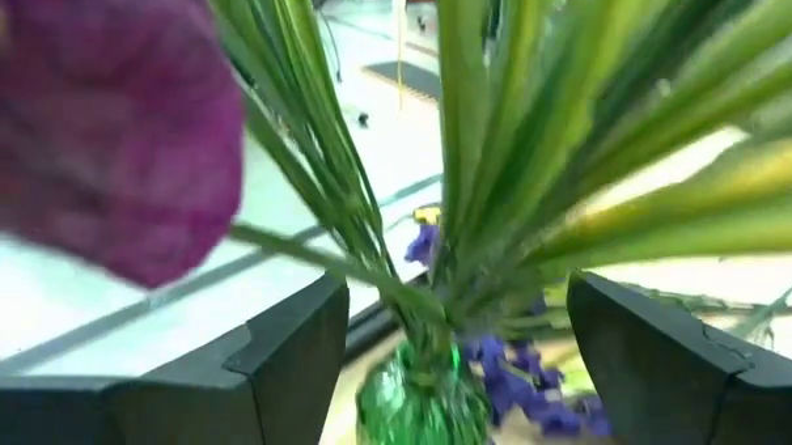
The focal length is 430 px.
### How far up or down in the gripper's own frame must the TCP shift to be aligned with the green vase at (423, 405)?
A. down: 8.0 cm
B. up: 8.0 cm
A

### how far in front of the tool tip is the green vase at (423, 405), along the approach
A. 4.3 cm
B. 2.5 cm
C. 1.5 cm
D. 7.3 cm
A

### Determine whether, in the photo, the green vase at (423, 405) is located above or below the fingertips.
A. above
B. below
B

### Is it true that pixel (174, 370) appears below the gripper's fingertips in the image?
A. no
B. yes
B

